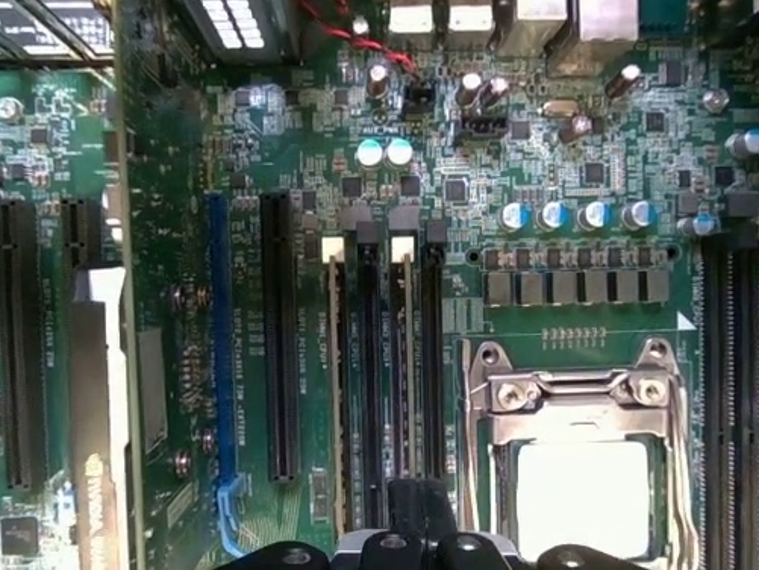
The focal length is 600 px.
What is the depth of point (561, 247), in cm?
19.4
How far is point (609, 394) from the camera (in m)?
0.193
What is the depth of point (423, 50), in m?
0.190
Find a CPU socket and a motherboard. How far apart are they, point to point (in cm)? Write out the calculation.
CPU socket: at (590, 444), depth ~ 19.1 cm
Motherboard: at (209, 297), depth ~ 17.7 cm
Gap across the image ~ 12.7 cm
Depth gap = 19.1 - 17.7 = 1.4 cm
Total distance = sqrt(gap across the image**2 + depth gap**2) = sqrt(12.7**2 + 1.4**2) = 12.8 cm
